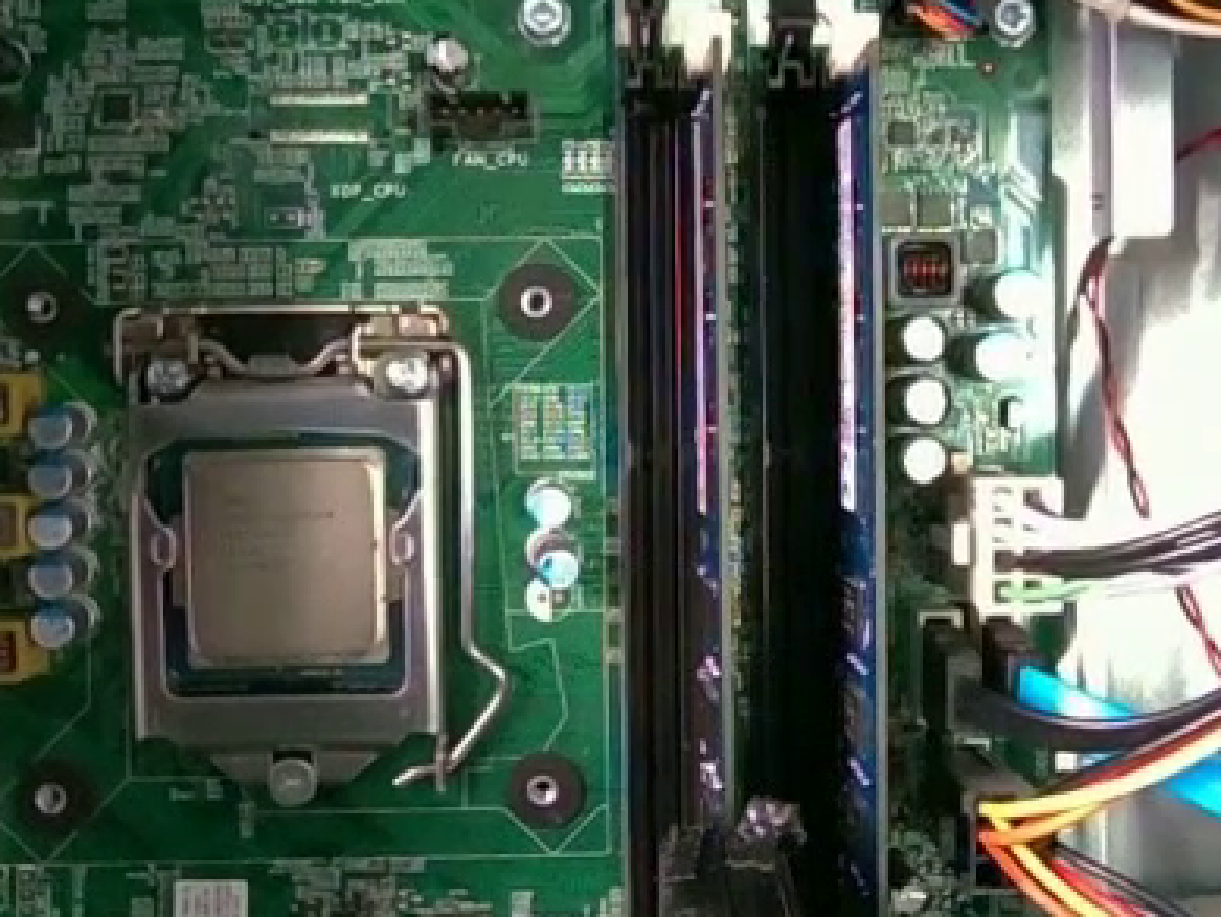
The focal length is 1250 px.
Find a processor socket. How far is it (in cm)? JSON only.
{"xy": [290, 569], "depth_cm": 18.5}
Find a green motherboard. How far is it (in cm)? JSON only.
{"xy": [277, 64], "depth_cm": 19.0}
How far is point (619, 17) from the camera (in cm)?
19.0
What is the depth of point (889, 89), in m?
0.19
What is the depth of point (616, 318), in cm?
19.1
